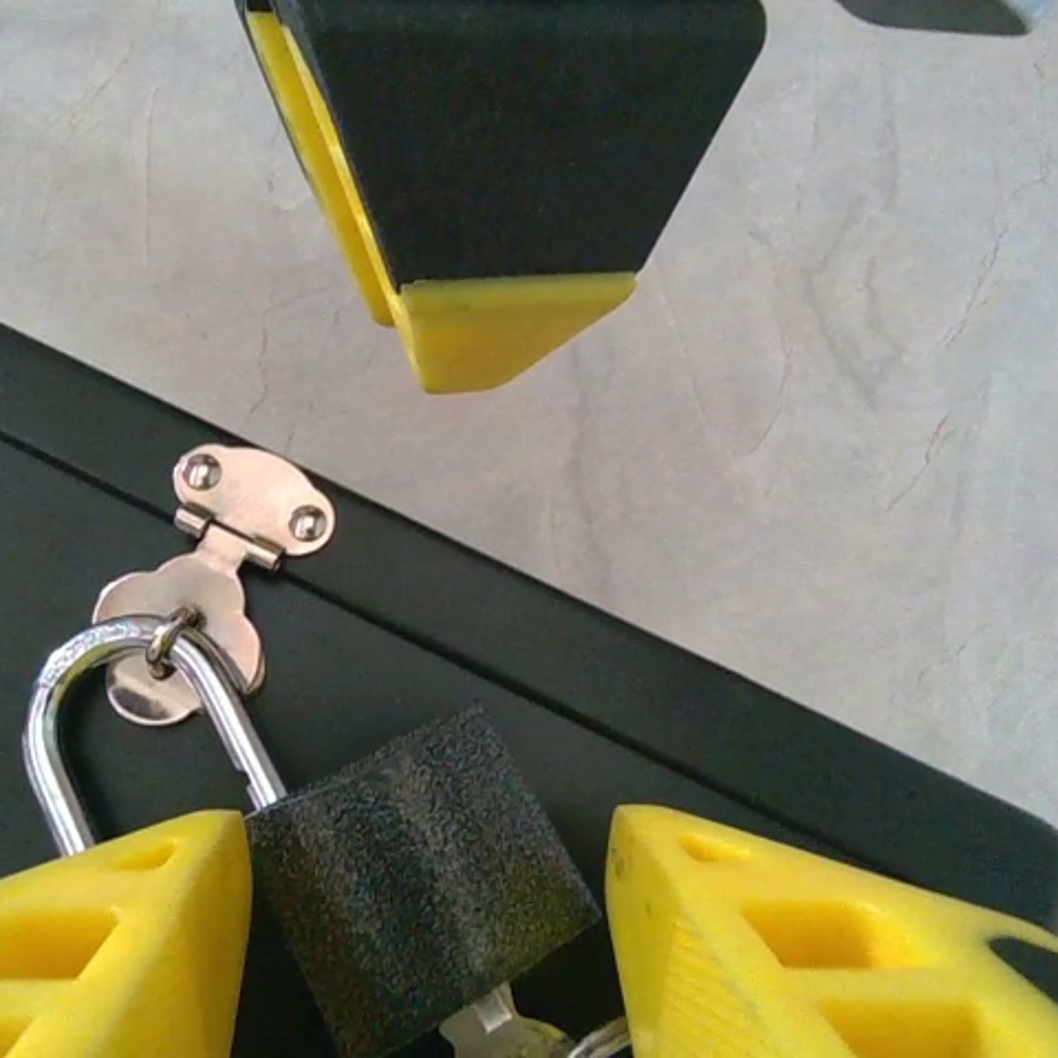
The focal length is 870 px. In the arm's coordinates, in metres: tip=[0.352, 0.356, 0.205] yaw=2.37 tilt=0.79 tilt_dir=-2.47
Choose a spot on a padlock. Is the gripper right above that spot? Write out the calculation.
Padlock: at (325, 849)
Where the gripper would land: (426, 857)
Error right in the image: about -0.012 m
Error up in the image: about 0.001 m
Image right, in the arm's axes = (cos(yaw), sin(yaw)) = (cos(2.37), sin(2.37)) = (-0.717, 0.697)
Image up, in the arm's axes = (-sin(yaw), cos(yaw)) = (-0.697, -0.717)
Move = error right * image right + error up * image up = -0.012 * (-0.717, 0.697) + 0.001 * (-0.697, -0.717) = (0.008, -0.009) m
Goal = tip + move = (0.352, 0.356) + (0.008, -0.009) = (0.360, 0.347) m
Distance to move = sqrt(0.008^2 + (-0.009)^2) = 0.012 m
Lined up (within 0.02 m)? 0.012 < 0.02, so yes
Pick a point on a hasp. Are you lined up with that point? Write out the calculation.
Hasp: at (210, 576)
Where the gripper would land: (426, 857)
Error right in the image: about -0.027 m
Error up in the image: about 0.034 m
Image right, in the arm's axes = (cos(yaw), sin(yaw)) = (cos(2.37), sin(2.37)) = (-0.717, 0.697)
Image up, in the arm's axes = (-sin(yaw), cos(yaw)) = (-0.697, -0.717)
Move = error right * image right + error up * image up = -0.027 * (-0.717, 0.697) + 0.034 * (-0.697, -0.717) = (-0.004, -0.043) m
Goal = tip + move = (0.352, 0.356) + (-0.004, -0.043) = (0.348, 0.313) m
Distance to move = sqrt((-0.004)^2 + (-0.043)^2) = 0.043 m
Lined up (within 0.02 m)? 0.043 >= 0.02, so no
